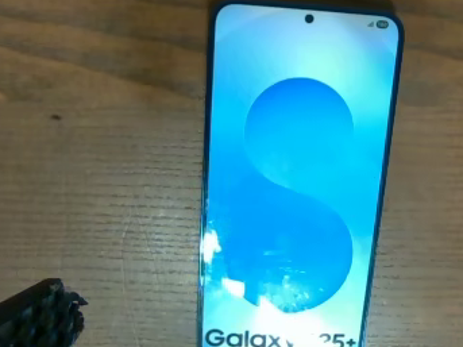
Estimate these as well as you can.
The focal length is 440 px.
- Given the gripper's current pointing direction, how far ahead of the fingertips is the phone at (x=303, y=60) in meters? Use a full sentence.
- To be level with the phone at (x=303, y=60), the gripper must still advance 0.098 m.
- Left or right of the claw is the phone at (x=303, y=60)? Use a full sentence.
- The lateral correction needed for the phone at (x=303, y=60) is to the right.
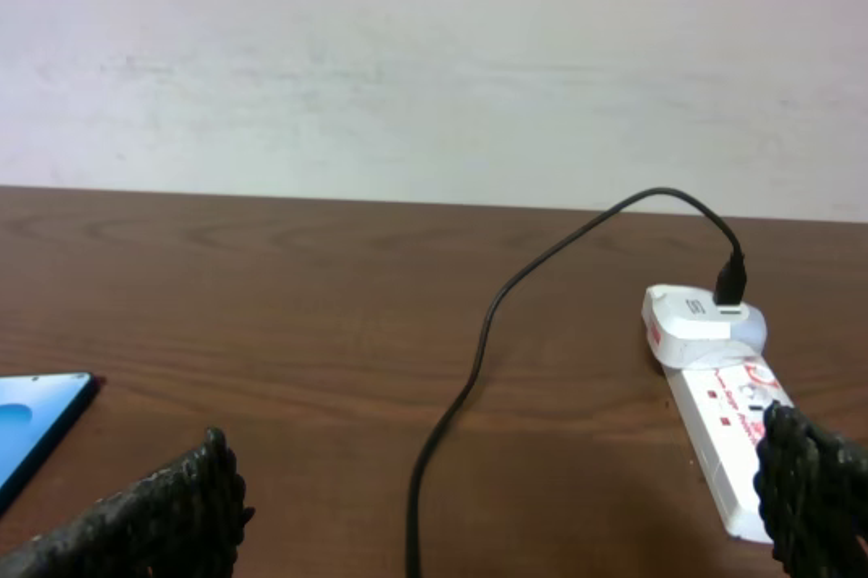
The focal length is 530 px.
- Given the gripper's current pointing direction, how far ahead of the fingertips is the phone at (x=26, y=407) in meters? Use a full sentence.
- To be level with the phone at (x=26, y=407), the gripper must still advance 0.182 m.
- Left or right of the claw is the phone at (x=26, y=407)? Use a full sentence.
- The lateral correction needed for the phone at (x=26, y=407) is to the left.
